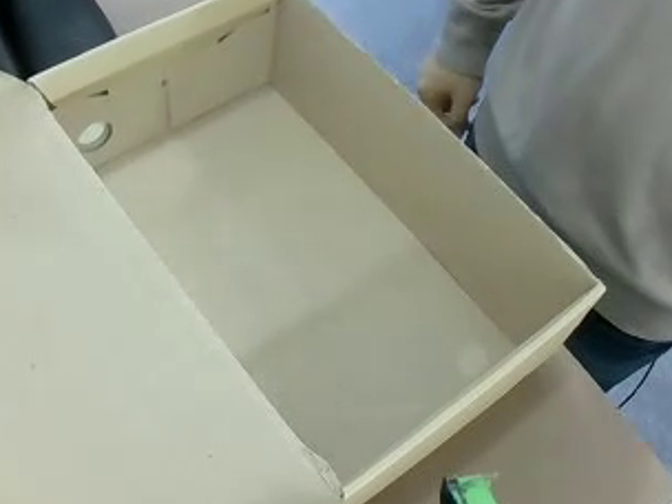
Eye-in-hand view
camera to the spot at [182, 43] distance pls
[meters] Roughly is fine. Tell me briefly.

Depth: 0.53 metres.

Need depth of the spot at [233, 155] from the camera. [meters] Roughly is fine. Answer in a sentence.

It's 0.59 metres away.

Is the camera more than 0.4 metres away from the spot at [153, 208]? (yes/no)

Yes

